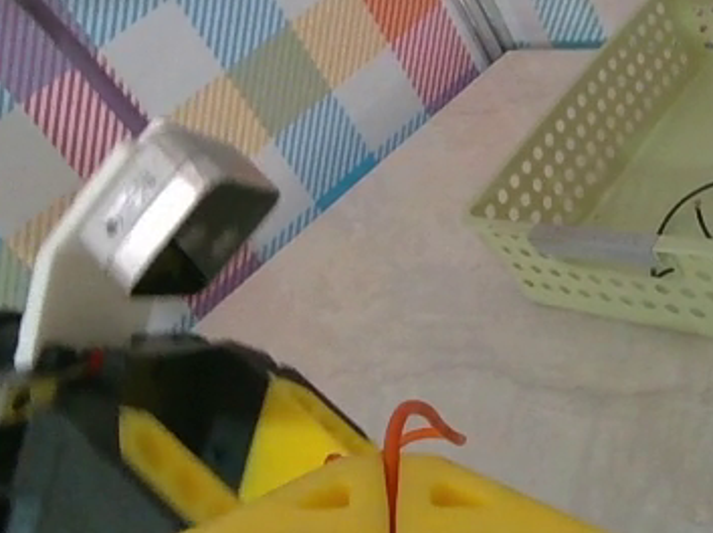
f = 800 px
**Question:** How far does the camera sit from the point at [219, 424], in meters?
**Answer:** about 0.261 m

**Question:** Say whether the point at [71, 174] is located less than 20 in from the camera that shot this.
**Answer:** no

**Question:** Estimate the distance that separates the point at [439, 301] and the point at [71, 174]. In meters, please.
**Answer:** about 0.376 m

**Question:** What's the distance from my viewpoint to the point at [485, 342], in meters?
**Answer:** about 0.525 m

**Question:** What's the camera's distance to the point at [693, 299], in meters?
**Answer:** about 0.406 m

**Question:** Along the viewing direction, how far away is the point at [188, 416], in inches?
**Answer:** about 9.8 in

